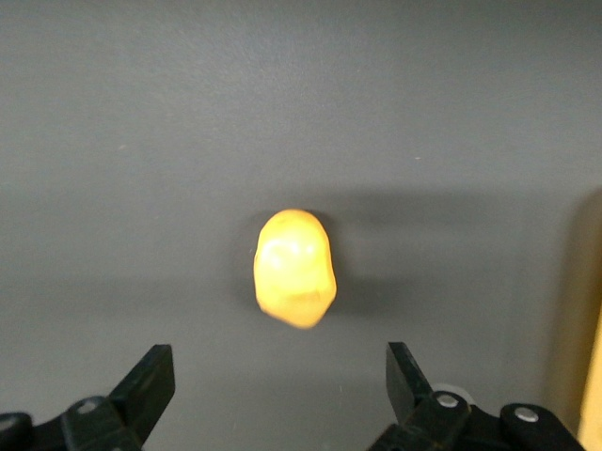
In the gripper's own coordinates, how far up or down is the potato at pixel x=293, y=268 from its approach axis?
Up by 2.5 centimetres.
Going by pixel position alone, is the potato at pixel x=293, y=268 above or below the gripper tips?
Above.
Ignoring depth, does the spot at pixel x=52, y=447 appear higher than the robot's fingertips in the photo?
No.
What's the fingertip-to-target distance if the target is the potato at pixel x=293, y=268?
10.7 centimetres.
